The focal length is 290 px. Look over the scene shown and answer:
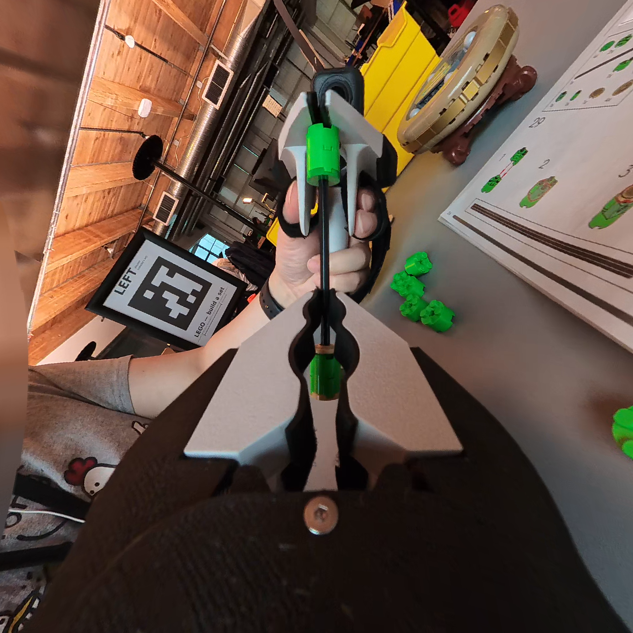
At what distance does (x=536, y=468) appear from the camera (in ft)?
0.303

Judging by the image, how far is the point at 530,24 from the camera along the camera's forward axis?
0.821ft

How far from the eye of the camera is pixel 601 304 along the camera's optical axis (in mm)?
89

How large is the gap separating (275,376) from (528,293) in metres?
0.118

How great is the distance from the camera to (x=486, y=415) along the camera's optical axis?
2.78 inches

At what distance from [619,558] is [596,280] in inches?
3.15

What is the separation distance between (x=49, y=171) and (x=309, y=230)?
11.178 ft

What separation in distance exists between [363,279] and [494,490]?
17.8 centimetres

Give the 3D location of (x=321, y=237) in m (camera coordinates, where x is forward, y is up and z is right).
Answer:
(0.136, 0.038, 0.003)

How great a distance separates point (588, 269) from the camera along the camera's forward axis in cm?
10.0

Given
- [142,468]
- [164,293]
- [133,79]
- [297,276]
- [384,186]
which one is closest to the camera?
[142,468]

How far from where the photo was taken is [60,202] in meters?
2.658

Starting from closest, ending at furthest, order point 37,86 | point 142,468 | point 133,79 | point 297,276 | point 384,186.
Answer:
point 142,468 → point 384,186 → point 297,276 → point 37,86 → point 133,79

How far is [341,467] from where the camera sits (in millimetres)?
176

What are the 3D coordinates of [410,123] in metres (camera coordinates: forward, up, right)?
(0.232, 0.159, 0.078)

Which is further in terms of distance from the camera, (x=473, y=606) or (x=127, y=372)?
(x=127, y=372)

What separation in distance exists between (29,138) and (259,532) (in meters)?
3.537

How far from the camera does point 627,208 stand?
99mm

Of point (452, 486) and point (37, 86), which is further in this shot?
point (37, 86)

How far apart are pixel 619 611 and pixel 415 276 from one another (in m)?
0.175

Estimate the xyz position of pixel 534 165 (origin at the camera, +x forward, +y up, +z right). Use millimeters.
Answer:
(159, 87, 126)

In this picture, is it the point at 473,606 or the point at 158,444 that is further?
the point at 158,444

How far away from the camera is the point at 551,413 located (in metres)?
0.096
